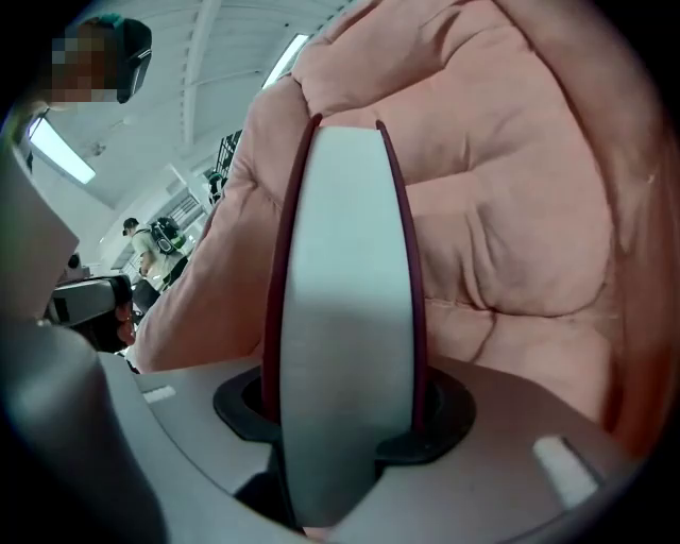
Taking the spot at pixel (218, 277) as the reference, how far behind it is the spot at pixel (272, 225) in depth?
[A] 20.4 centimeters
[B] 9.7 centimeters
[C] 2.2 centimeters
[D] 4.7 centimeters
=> [D] 4.7 centimeters
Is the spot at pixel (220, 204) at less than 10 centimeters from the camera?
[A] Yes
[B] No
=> [B] No
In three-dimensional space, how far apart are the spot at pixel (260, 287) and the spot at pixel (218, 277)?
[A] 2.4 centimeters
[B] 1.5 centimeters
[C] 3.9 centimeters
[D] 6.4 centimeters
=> [D] 6.4 centimeters
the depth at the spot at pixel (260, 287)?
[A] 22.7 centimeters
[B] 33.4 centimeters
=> [A] 22.7 centimeters
